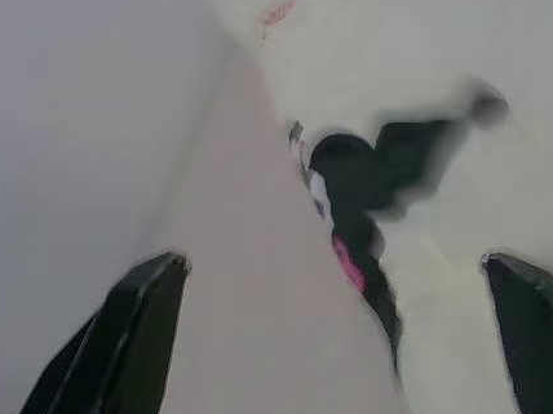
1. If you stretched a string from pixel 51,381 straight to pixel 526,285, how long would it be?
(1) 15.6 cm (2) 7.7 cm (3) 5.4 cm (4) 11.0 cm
(2)
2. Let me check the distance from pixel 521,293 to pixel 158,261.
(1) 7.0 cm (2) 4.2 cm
(1)
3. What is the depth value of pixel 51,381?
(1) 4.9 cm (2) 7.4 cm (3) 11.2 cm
(2)
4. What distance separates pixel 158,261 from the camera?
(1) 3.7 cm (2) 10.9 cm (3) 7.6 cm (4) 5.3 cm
(2)
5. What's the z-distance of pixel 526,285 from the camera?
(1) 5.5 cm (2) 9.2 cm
(2)
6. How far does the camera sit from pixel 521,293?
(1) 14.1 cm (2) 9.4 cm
(2)
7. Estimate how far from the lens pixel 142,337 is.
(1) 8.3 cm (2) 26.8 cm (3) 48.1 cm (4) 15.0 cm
(1)
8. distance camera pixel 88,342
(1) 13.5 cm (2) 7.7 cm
(2)
